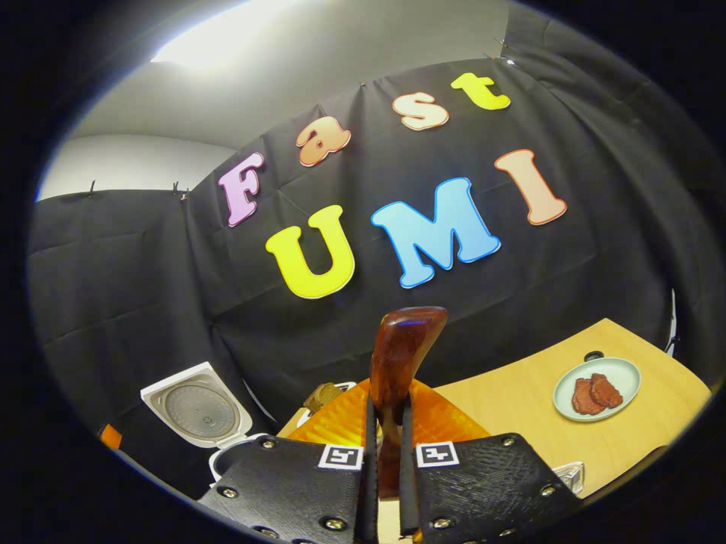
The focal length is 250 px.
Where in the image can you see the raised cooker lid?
[199,412]

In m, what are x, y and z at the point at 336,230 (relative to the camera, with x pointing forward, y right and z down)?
(0.812, -0.092, -0.157)

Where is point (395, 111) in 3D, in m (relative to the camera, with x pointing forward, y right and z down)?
(0.750, 0.105, -0.712)

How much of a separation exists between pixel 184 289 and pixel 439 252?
1.208 metres

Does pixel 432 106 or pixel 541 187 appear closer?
pixel 541 187

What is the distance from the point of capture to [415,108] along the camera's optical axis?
72.7 centimetres

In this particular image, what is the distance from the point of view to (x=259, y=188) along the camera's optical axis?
2.992 feet

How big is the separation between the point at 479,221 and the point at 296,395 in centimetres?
106.6

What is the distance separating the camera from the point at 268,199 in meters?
0.898

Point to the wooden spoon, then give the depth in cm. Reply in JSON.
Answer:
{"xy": [399, 363], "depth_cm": 9.0}

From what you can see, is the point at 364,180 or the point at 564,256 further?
the point at 364,180

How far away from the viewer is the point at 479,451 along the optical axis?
5.2 centimetres

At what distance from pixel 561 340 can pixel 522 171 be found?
64.9cm

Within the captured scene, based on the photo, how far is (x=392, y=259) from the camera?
0.759 metres

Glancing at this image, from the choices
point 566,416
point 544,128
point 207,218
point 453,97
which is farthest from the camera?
point 207,218

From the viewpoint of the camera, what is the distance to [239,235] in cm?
94.0

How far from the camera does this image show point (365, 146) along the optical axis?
0.784 meters

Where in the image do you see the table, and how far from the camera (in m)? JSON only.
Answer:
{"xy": [520, 397], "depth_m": 0.408}

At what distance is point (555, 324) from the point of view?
0.584m

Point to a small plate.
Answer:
(597, 388)

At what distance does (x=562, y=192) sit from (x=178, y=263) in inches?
66.89
